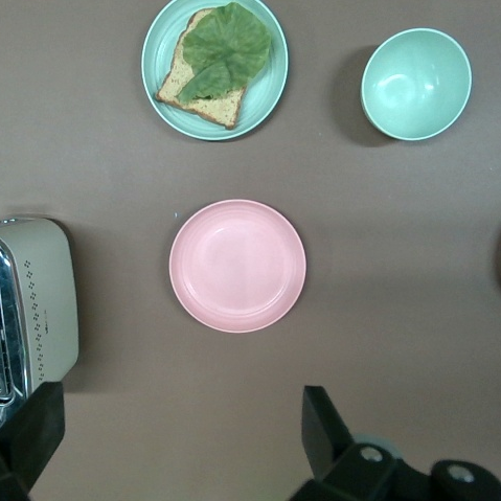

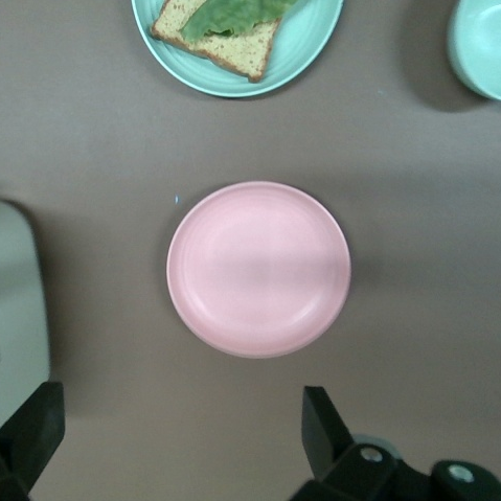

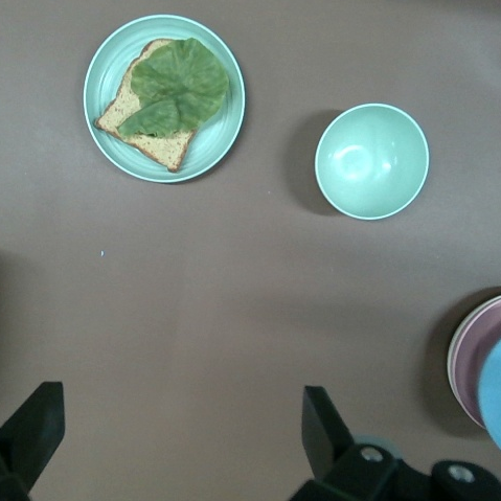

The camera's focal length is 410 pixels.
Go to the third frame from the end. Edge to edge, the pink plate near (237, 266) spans 8 inches.
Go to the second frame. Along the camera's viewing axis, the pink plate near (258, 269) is 18 inches out.
